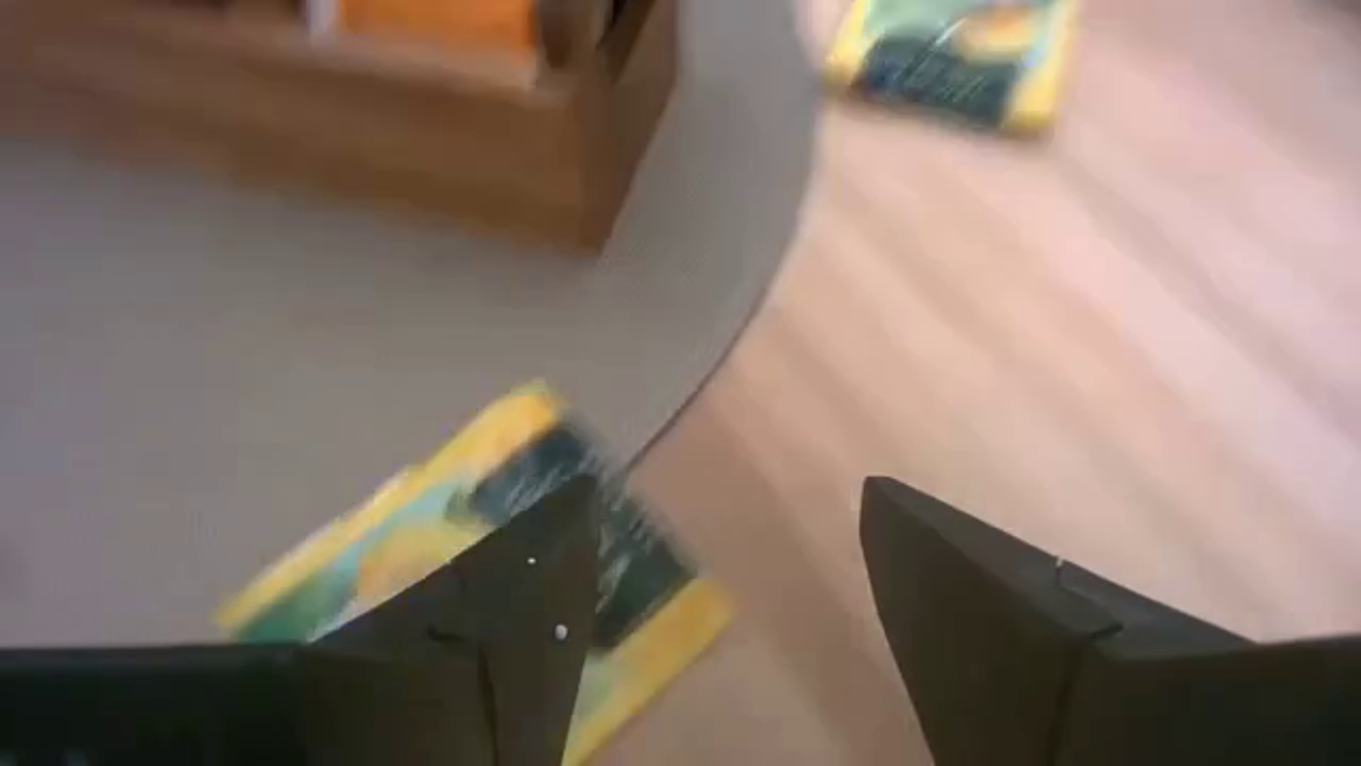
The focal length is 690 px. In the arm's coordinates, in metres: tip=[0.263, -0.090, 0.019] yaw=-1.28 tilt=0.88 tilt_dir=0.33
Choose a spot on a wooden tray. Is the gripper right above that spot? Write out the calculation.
Wooden tray: at (209, 88)
Going straight down, the gripper lands at: (734, 565)
Error right in the picture: about -0.124 m
Error up in the picture: about 0.108 m
Picture right, in the arm's axes = (cos(yaw), sin(yaw)) = (cos(-1.28), sin(-1.28)) = (0.287, -0.958)
Picture up, in the arm's axes = (-sin(yaw), cos(yaw)) = (0.958, 0.287)
Move = error right * picture right + error up * picture up = -0.124 * (0.287, -0.958) + 0.108 * (0.958, 0.287) = (0.068, 0.150) m
Target = tip + move = (0.263, -0.090) + (0.068, 0.150) = (0.331, 0.060) m
Length of the move = sqrt(0.068^2 + 0.150^2) = 0.165 m
Lined up (within 0.02 m)? 0.165 >= 0.02, so no
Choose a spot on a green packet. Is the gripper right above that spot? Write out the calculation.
Green packet: at (962, 56)
Going straight down, the gripper lands at: (734, 565)
Error right in the picture: about 0.074 m
Error up in the picture: about 0.150 m
Picture right, in the arm's axes = (cos(yaw), sin(yaw)) = (cos(-1.28), sin(-1.28)) = (0.287, -0.958)
Picture up, in the arm's axes = (-sin(yaw), cos(yaw)) = (0.958, 0.287)
Move = error right * picture right + error up * picture up = 0.074 * (0.287, -0.958) + 0.150 * (0.958, 0.287) = (0.165, -0.028) m
Target = tip + move = (0.263, -0.090) + (0.165, -0.028) = (0.428, -0.118) m
Length of the move = sqrt(0.165^2 + (-0.028)^2) = 0.167 m
Lined up (within 0.02 m)? 0.167 >= 0.02, so no
